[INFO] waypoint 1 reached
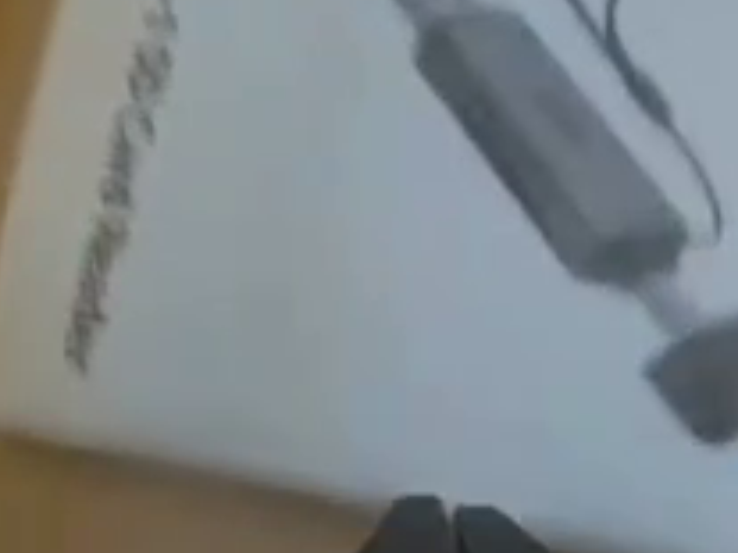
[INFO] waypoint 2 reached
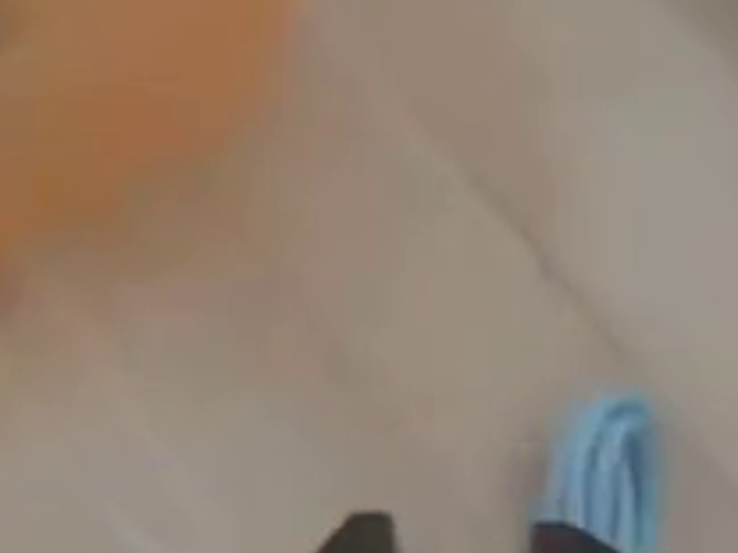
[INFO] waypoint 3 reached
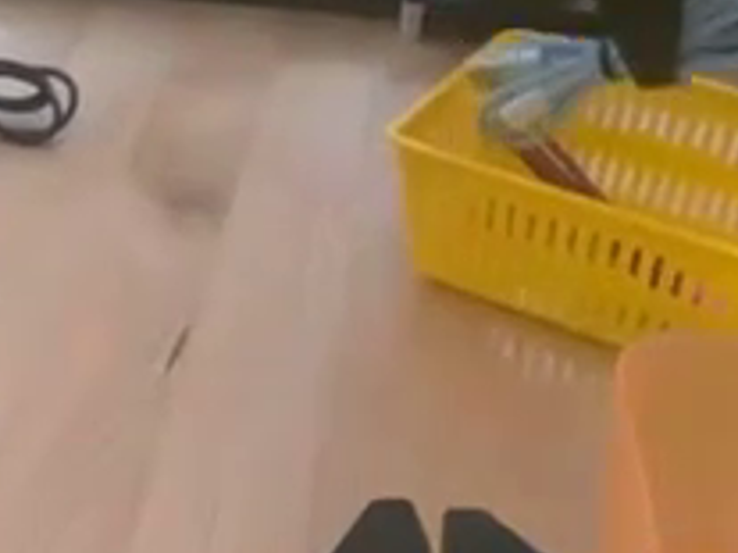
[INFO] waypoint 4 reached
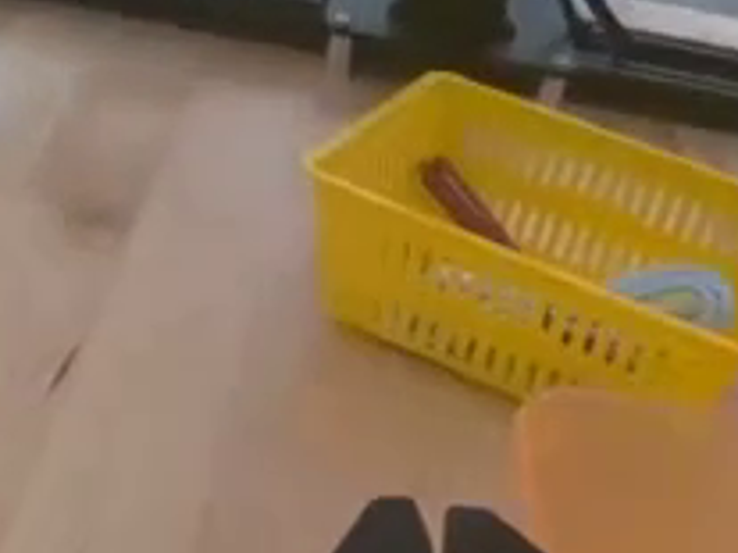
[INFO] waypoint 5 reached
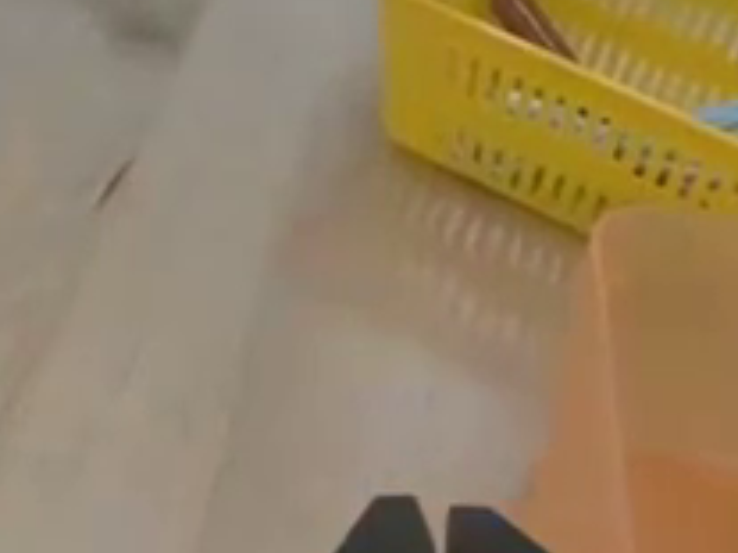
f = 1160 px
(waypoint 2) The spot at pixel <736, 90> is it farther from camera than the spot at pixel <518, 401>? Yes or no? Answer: Yes.
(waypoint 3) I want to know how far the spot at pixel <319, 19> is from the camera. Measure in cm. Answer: Somewhere near 60.8cm.
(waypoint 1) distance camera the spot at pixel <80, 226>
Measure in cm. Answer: Approximately 12.9cm.
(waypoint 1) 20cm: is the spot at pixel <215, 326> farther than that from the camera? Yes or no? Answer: No.
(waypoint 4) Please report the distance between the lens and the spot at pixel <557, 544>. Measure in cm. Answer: It's roughly 29.0cm from the lens.
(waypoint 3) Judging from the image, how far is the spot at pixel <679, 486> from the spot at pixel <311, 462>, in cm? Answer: It's about 10.4cm.
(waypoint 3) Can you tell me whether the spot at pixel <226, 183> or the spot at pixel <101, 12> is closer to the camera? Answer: The spot at pixel <226, 183>.
